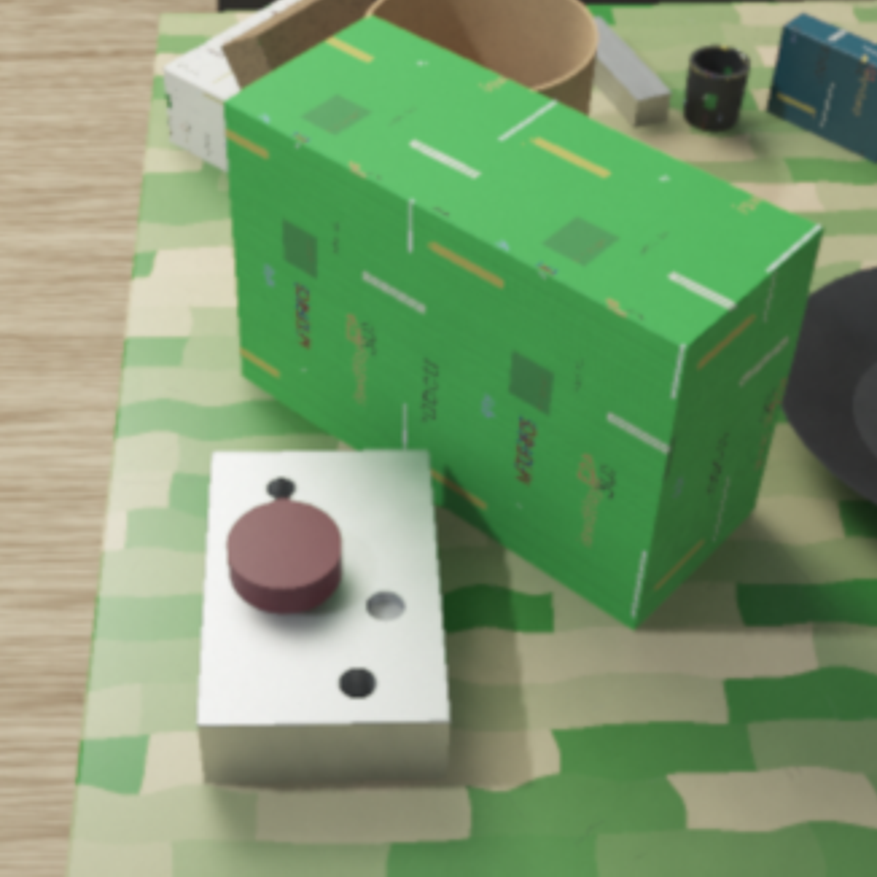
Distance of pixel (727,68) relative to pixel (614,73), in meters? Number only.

0.07

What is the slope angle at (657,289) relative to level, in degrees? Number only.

0

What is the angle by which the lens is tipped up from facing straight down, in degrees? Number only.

45

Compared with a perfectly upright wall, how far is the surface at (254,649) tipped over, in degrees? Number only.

90

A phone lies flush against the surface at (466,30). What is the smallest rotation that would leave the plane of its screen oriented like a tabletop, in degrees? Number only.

90

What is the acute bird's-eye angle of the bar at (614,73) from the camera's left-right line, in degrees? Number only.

67

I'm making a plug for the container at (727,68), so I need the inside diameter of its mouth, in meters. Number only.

0.03

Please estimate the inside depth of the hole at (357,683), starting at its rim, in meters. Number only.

0.02

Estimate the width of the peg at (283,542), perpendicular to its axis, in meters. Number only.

0.05

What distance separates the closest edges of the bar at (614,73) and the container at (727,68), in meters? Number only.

0.01

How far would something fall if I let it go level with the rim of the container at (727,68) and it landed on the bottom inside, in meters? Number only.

0.03

